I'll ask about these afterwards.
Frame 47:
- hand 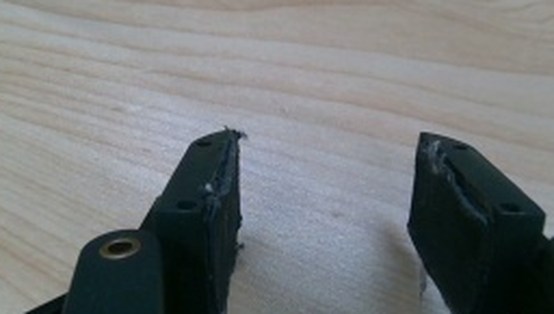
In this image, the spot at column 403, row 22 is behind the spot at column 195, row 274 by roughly 8 cm.
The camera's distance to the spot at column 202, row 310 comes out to 8 cm.
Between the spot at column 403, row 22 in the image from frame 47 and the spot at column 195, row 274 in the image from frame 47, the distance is 11 cm.
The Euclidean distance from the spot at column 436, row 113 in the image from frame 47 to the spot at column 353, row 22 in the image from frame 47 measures 4 cm.
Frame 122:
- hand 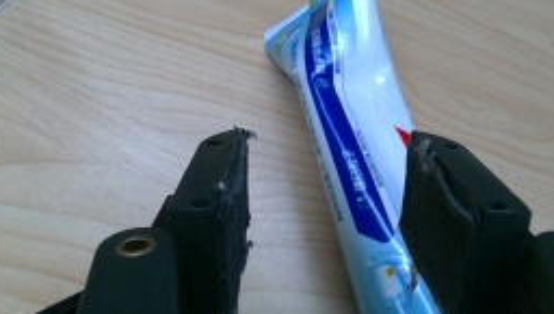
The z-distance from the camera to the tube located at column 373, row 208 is 15 cm.
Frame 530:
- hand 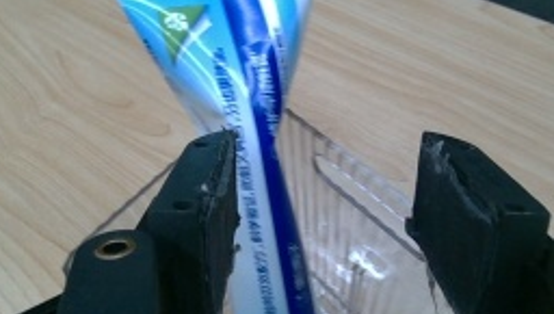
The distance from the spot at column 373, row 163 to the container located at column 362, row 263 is 11 cm.
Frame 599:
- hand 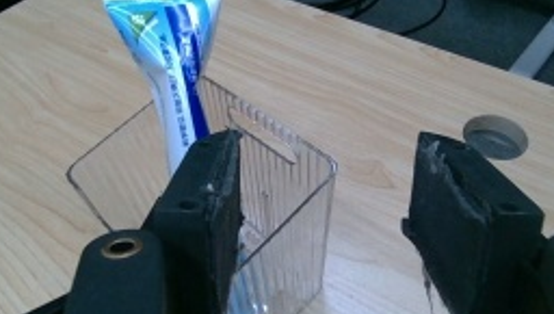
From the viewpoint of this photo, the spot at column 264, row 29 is 49 cm away.
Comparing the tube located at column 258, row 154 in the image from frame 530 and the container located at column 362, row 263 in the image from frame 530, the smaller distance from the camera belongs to the tube.
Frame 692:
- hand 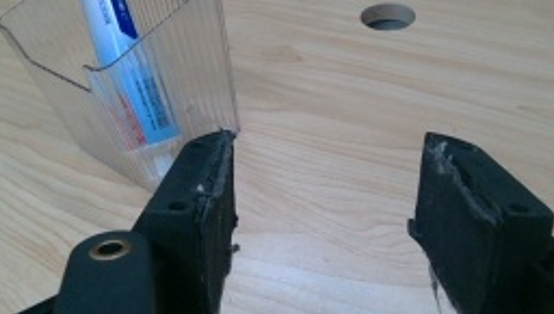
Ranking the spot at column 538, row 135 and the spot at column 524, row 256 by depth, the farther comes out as the spot at column 538, row 135.
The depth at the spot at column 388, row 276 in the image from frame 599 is 30 cm.
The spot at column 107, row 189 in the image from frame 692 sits 32 cm from the camera.
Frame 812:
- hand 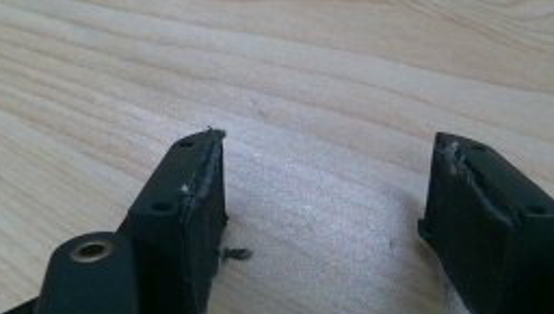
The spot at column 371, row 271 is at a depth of 10 cm.
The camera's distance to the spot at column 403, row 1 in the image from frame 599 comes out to 164 cm.
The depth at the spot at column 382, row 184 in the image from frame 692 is 29 cm.
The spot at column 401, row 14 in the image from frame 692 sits 45 cm from the camera.
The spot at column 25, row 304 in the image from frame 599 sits 31 cm from the camera.
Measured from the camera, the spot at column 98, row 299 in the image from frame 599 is 6 cm away.
